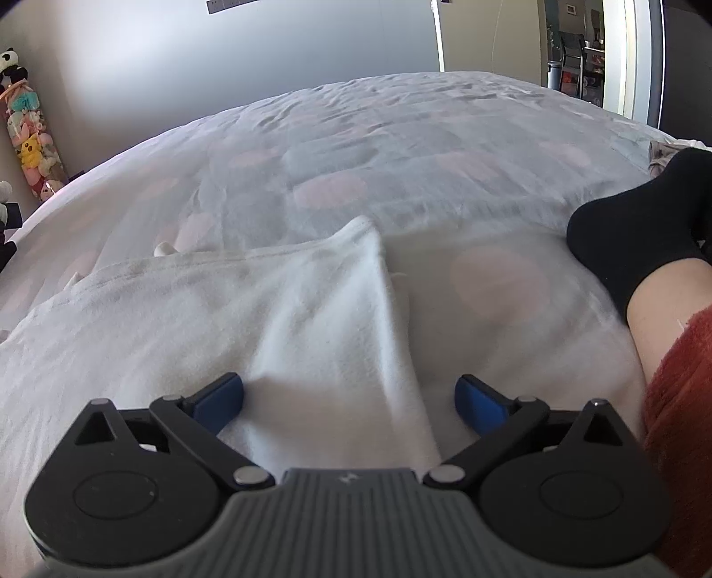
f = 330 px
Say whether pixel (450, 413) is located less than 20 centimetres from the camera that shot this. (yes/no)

yes

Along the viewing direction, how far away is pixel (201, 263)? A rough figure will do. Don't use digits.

twenty-three centimetres

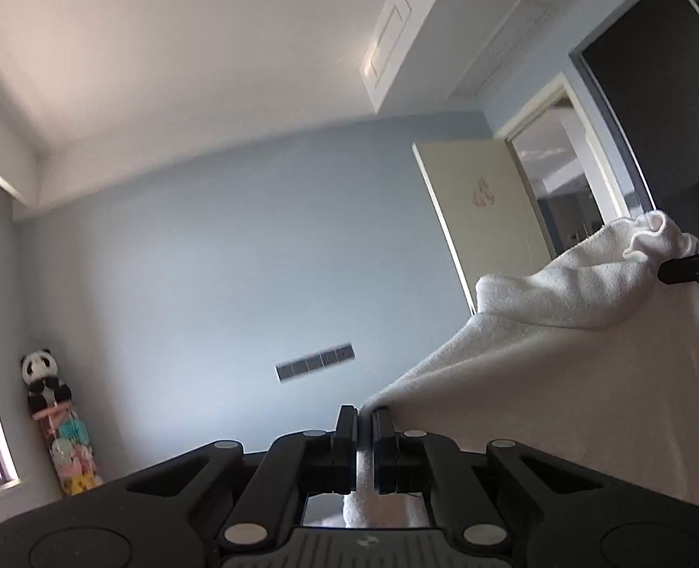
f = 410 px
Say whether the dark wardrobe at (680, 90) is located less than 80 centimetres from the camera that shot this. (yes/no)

no

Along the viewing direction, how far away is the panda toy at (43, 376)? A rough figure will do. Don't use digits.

one hundred seventy-five centimetres

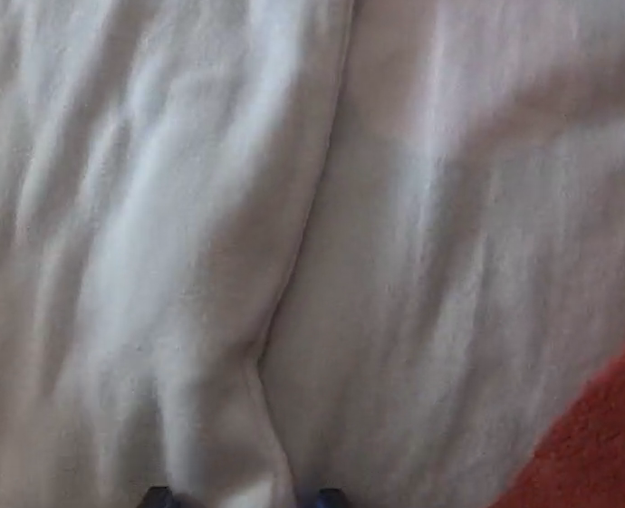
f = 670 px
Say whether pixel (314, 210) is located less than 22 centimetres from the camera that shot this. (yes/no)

yes

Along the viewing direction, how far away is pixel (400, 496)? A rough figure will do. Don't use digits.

fifteen centimetres

